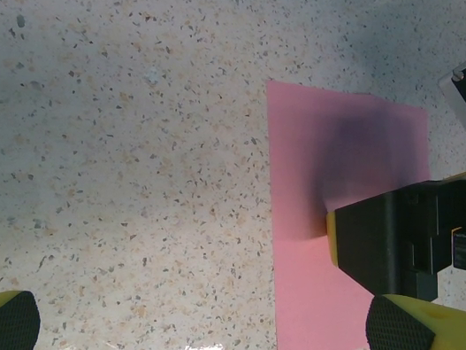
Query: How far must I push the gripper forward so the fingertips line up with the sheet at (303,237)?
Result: 0.122m.
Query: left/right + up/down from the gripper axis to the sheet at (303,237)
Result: 0.068m to the right / 0.064m down.
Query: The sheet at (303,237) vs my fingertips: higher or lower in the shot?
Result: Higher.
